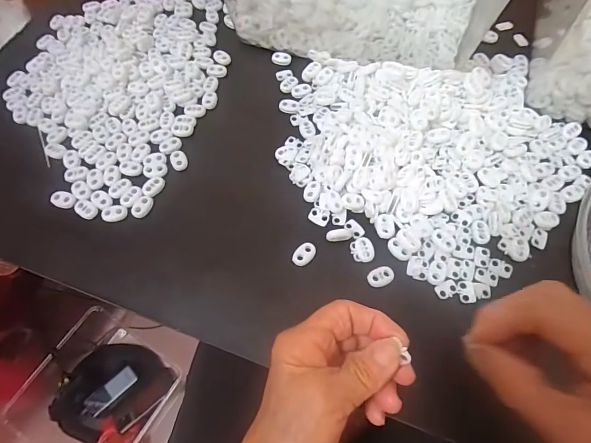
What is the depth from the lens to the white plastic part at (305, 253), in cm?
31.5
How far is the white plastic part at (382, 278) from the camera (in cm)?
30.4
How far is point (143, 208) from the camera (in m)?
0.34
